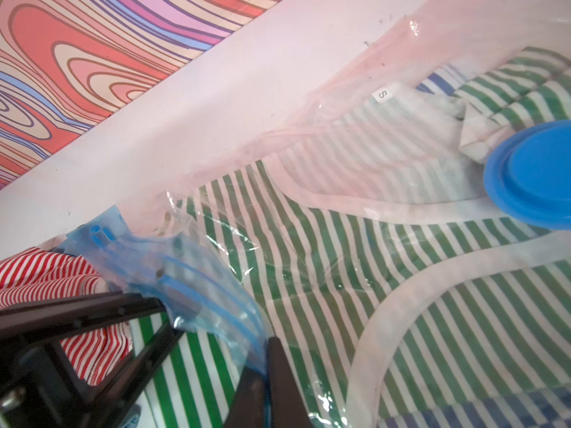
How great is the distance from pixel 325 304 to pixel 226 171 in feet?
0.543

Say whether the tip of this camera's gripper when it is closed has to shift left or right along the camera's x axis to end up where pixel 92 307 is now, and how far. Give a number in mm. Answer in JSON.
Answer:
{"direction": "left", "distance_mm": 82}

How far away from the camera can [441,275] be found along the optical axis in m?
0.163

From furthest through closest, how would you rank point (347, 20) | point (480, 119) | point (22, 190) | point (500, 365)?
point (22, 190) > point (347, 20) > point (480, 119) > point (500, 365)

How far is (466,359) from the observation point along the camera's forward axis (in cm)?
15.2

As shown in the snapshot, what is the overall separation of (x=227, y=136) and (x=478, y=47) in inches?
9.86

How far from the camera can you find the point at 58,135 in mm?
454

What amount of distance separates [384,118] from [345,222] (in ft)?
0.314

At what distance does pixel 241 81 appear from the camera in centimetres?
32.4

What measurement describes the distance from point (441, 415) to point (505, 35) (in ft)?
0.884

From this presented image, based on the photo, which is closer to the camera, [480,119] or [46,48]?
[480,119]

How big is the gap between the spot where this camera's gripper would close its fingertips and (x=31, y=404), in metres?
0.095

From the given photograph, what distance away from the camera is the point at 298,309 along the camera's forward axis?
18.1 centimetres

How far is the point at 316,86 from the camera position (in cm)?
27.0

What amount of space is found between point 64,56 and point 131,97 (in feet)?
0.332

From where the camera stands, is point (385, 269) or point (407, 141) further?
point (407, 141)

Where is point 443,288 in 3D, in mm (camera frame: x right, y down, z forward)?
(99, 44, 161)

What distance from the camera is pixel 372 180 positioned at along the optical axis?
19.4 centimetres

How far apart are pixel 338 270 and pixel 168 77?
1.377 ft

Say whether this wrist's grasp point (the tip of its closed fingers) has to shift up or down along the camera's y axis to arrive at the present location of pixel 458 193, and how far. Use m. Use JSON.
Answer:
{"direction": "up", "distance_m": 0.063}

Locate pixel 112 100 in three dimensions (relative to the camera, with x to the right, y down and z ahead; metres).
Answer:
(-0.324, -0.199, 0.424)

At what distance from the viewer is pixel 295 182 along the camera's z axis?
217 millimetres

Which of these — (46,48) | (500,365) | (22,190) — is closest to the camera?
(500,365)

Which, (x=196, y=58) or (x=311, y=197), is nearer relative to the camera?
(x=311, y=197)

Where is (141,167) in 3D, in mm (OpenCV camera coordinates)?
(-212, -63, 335)

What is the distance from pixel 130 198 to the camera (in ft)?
1.046

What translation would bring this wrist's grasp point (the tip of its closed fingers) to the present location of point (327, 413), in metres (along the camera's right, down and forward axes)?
(0.033, 0.067, 0.059)
